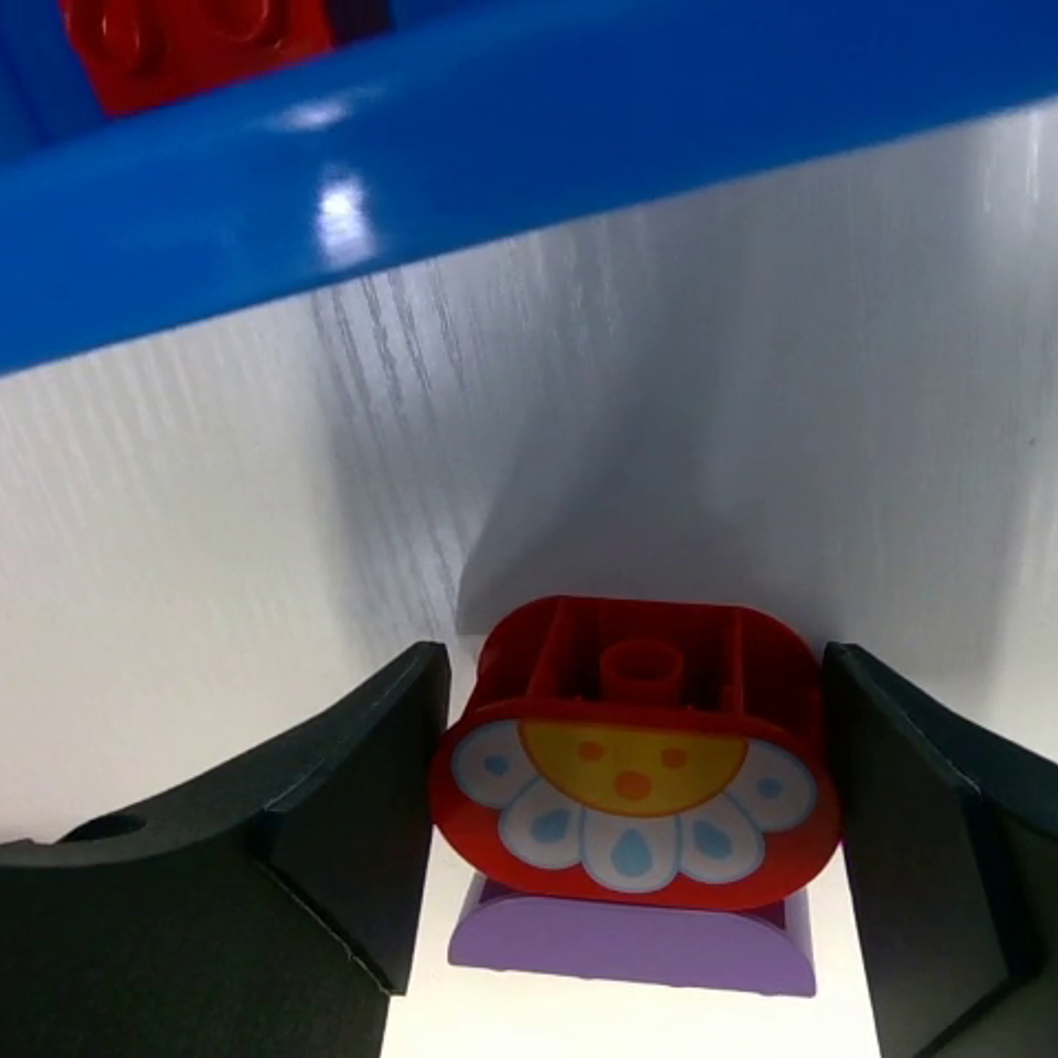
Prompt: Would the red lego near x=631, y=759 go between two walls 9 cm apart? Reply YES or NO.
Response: YES

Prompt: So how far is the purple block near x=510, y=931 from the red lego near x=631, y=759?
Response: I'd say 4 cm.

